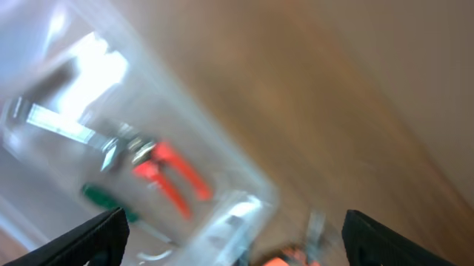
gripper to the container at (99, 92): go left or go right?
Left, judging by the image.

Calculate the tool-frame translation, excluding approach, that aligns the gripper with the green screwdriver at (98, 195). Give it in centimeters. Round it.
Shift 17 cm to the left and 12 cm down.

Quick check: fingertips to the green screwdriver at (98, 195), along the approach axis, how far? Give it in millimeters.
Looks like 165 mm.

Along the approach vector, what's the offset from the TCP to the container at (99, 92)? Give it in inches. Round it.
9 in or so.

